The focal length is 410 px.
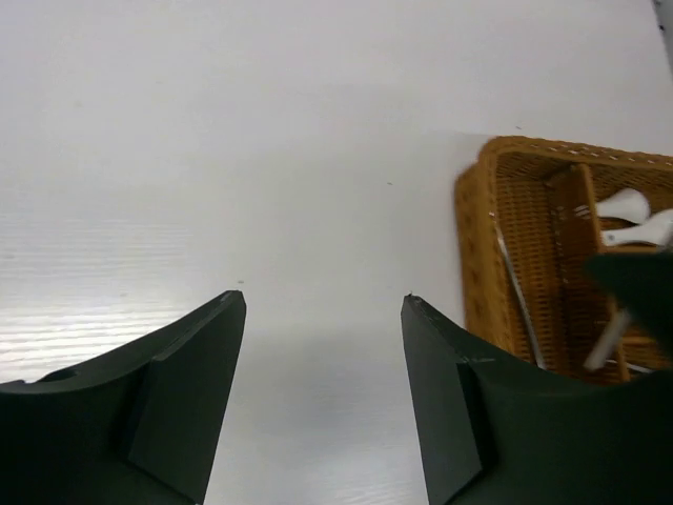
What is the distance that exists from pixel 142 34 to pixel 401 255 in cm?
29.4

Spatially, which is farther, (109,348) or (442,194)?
(442,194)

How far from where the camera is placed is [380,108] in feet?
1.34

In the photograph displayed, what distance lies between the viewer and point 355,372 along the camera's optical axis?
341mm

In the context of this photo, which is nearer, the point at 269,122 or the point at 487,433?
the point at 487,433

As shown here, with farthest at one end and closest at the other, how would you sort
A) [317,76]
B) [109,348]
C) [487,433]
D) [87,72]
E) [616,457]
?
[317,76]
[87,72]
[109,348]
[487,433]
[616,457]

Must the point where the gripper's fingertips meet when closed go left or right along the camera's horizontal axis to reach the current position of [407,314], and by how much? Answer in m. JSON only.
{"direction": "right", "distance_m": 0.030}

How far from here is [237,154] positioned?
35.1cm

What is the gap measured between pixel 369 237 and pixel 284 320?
0.351 ft

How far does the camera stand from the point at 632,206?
1.491 ft

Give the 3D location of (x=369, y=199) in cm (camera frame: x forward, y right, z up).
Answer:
(38.1, 3.0, 5.2)

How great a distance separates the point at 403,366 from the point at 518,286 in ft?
0.47

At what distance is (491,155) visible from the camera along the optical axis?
14.08 inches

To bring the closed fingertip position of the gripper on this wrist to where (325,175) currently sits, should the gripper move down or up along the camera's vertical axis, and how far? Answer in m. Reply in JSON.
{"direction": "up", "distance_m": 0.089}

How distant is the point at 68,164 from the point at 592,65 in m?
0.60

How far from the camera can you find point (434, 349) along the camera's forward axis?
3.87 inches

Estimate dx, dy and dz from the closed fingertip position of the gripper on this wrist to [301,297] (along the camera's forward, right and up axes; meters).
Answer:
(0.191, -0.023, -0.017)

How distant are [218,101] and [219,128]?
0.03 m

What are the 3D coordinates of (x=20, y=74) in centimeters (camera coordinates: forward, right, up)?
(31.0, -24.0, 13.8)

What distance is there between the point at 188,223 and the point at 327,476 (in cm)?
22.4

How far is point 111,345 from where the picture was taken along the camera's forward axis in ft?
0.95

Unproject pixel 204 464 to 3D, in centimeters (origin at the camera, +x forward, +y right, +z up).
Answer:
(11.0, -3.6, -5.6)

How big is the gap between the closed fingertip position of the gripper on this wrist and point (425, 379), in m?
0.05

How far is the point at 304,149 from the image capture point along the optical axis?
14.62 inches

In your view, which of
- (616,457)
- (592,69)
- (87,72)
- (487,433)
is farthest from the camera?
(592,69)

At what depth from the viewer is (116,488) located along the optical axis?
0.07 metres

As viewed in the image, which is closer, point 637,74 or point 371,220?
point 371,220
